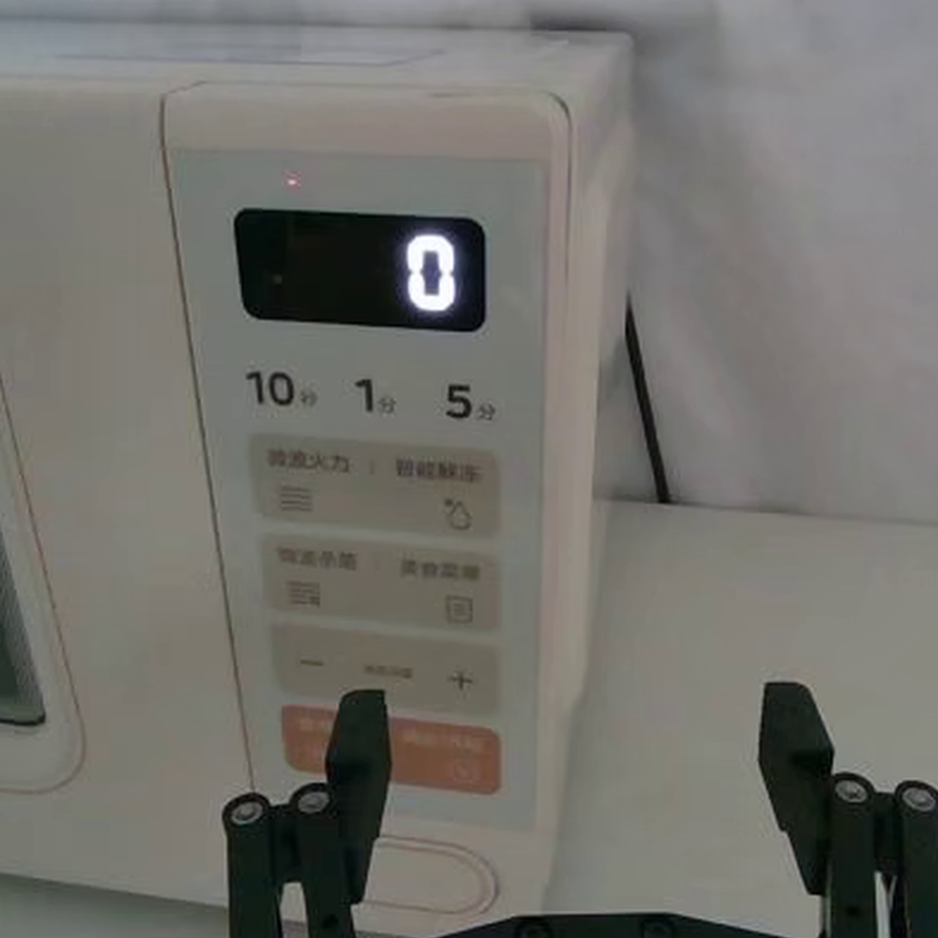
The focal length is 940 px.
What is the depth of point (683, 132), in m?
0.445
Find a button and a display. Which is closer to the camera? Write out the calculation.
Button: at (430, 674), depth ≈ 23.1 cm
Display: at (352, 268), depth ≈ 19.2 cm
Comparison: 19.2 < 23.1
Closer: display
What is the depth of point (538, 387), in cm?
19.7
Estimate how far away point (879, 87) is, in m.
0.424
